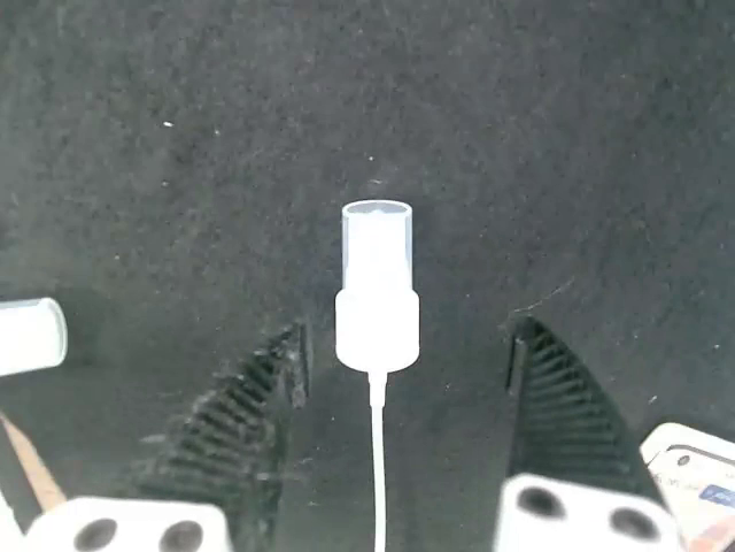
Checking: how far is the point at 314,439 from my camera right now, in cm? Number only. 16.7
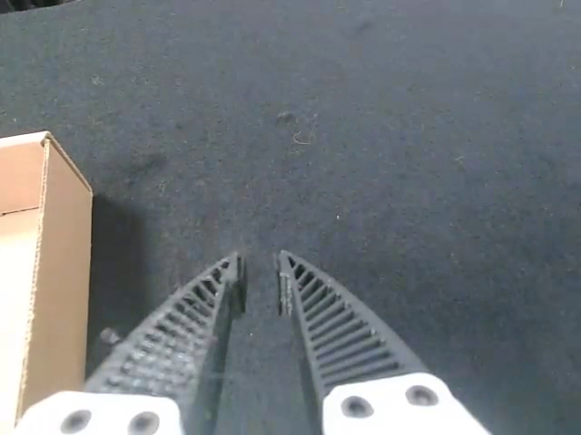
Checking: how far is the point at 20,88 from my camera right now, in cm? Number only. 30.3
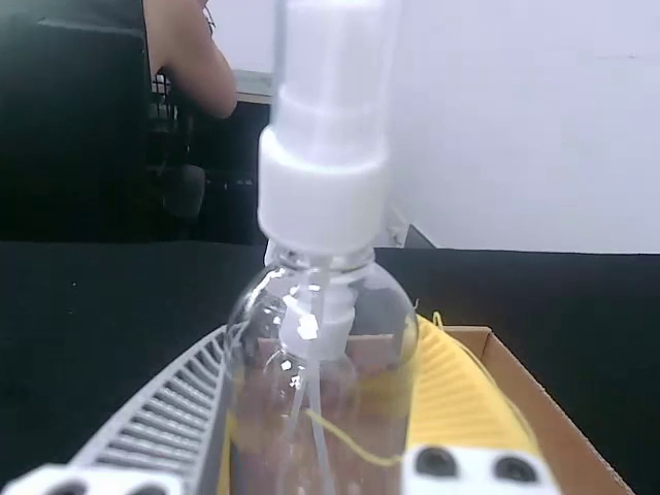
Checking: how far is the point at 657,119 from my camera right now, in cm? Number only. 78.3
